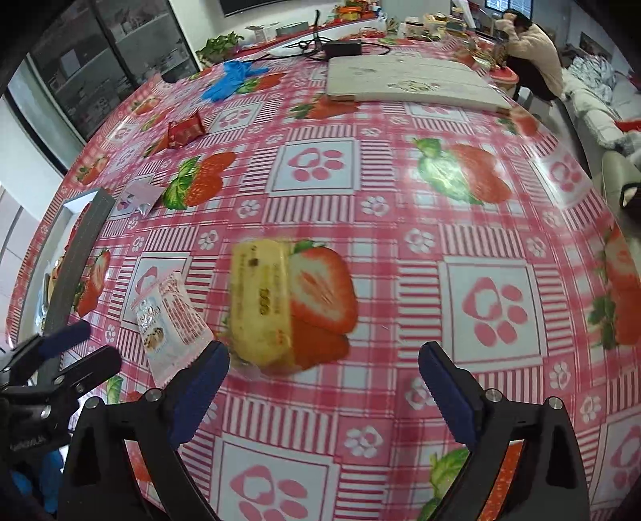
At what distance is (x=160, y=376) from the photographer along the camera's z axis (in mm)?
125

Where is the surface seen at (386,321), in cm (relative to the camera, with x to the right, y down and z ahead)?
(3.5, 2.6, 13.4)

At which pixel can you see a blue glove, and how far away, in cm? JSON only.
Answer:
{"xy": [230, 80], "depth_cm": 31.6}

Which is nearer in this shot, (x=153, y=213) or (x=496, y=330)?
(x=496, y=330)

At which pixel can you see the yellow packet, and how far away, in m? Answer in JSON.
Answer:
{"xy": [261, 305], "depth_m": 0.134}

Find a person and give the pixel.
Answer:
(533, 48)

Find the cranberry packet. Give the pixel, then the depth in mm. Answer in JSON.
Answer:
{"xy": [168, 317], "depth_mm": 140}

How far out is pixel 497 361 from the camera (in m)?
0.111

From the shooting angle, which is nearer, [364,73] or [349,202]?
[349,202]

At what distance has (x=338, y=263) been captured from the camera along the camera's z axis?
6.02 inches

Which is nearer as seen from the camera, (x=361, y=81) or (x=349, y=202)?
(x=349, y=202)

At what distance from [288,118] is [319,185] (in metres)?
0.122

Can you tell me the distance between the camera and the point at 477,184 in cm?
16.2

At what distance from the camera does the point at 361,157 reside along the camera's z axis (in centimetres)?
19.0

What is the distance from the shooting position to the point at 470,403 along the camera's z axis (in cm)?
6.2

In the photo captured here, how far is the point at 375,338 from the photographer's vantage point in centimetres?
13.1

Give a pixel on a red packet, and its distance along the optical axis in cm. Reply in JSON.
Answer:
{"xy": [184, 130], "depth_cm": 24.3}

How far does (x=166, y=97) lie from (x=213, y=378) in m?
0.720

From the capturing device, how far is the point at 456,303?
0.427 feet

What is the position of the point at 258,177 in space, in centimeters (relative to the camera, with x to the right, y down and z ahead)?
(-5.6, -8.3, 19.7)

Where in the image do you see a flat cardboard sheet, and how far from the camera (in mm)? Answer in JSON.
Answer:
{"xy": [409, 80], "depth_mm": 233}

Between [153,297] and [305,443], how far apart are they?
142 millimetres

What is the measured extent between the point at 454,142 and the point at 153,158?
0.379 m
